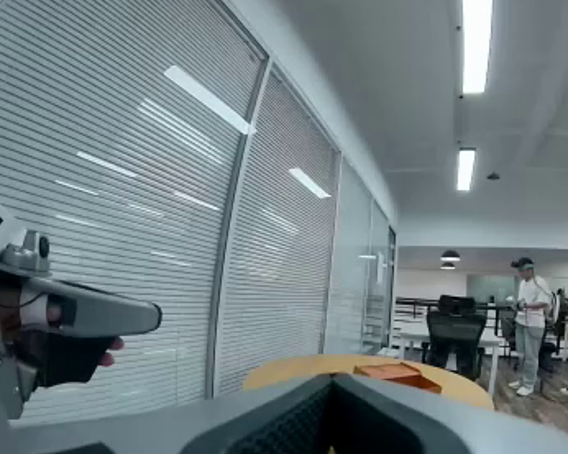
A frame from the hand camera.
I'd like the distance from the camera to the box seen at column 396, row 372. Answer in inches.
~32.0 inches
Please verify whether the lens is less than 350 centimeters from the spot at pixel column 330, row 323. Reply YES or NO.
YES
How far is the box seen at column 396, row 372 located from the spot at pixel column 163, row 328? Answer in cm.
~92.8 centimeters
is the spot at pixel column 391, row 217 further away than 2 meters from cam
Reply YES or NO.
YES
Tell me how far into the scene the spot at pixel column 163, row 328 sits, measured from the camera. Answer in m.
~0.882 meters
